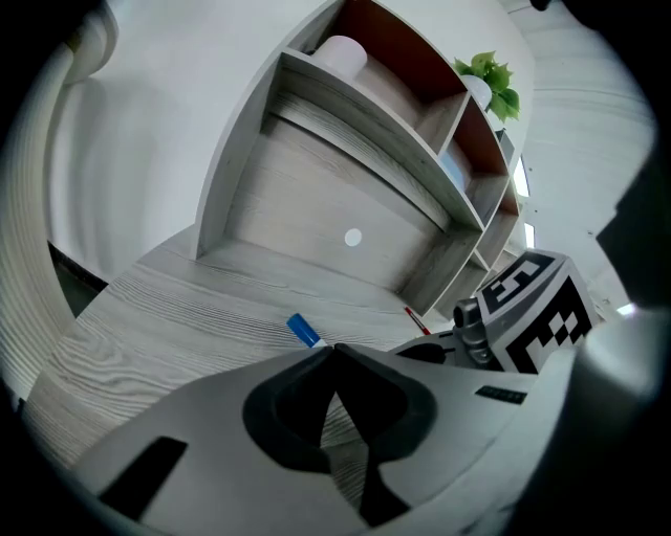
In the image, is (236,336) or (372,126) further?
(372,126)

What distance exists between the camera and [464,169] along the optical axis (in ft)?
1.282

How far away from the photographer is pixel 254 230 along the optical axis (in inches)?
13.28

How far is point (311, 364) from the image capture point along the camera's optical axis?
0.246 ft

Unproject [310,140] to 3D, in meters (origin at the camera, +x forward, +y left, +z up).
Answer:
(0.280, 0.048, 0.258)

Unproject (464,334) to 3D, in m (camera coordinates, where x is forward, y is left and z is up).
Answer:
(0.095, -0.100, -0.054)

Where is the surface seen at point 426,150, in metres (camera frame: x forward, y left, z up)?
(0.215, -0.159, 0.197)

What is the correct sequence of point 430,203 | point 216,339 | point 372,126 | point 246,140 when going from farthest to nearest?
point 430,203, point 372,126, point 246,140, point 216,339

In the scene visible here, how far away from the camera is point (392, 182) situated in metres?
0.353

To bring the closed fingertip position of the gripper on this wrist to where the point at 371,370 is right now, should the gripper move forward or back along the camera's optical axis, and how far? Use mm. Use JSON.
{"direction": "back", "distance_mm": 42}

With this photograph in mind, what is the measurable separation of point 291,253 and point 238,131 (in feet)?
0.923

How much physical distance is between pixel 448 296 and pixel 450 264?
0.277 metres

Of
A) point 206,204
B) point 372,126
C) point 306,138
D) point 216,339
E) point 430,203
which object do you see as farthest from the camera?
point 430,203

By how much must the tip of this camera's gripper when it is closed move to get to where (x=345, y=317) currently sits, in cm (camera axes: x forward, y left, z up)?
(17.2, -1.3, -4.6)

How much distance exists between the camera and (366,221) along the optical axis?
0.406 metres

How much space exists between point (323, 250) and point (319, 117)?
0.304m

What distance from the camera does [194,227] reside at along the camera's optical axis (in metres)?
0.181

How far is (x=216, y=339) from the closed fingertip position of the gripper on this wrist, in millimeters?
134

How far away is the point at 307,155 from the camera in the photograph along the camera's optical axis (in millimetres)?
294

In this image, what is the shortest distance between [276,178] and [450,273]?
54.4cm

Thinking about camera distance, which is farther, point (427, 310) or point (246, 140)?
point (427, 310)

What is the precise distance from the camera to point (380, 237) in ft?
1.441

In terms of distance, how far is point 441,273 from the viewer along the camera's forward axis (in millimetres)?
455

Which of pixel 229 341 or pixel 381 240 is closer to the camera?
pixel 229 341

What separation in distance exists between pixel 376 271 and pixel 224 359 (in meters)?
0.450

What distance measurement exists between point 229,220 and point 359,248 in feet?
1.097

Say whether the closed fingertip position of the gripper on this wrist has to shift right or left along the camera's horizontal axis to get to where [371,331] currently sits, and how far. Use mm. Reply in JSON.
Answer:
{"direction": "right", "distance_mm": 64}
